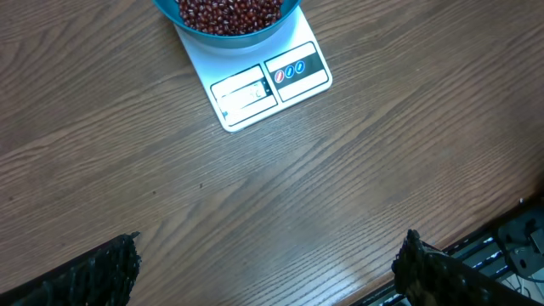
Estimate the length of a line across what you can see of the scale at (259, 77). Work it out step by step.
True span: about 15.3 cm
Opposite edges: (200, 81), (311, 29)
Span in pixels = sqrt((311 - 200)^2 + (81 - 29)^2) = 123 px
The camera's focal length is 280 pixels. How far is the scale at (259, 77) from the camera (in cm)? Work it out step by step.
Distance from the camera = focal length * true span / span in pixels = 280 * 15.3 / 123 = 34.8 cm
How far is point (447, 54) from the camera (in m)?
0.379
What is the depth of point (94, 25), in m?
0.350
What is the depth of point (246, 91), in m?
0.340
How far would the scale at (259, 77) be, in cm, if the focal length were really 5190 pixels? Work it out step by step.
Distance from the camera = focal length * true span / span in pixels = 5190 * 15.3 / 123 = 645.6 cm
